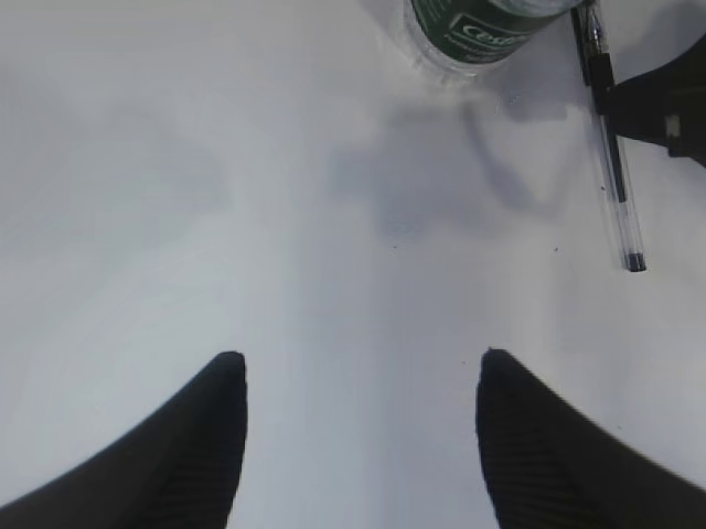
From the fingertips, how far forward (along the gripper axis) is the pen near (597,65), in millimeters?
189 mm
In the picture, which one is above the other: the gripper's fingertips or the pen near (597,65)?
the pen near (597,65)
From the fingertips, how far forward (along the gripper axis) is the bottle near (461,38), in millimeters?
134 mm
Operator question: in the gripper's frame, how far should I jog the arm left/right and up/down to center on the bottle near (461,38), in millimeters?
right: 40 mm, up: 72 mm
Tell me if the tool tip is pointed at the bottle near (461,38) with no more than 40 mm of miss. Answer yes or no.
no
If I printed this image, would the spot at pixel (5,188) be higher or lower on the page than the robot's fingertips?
higher
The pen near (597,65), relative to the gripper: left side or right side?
right
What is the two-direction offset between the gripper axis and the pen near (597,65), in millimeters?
right: 119 mm, up: 59 mm
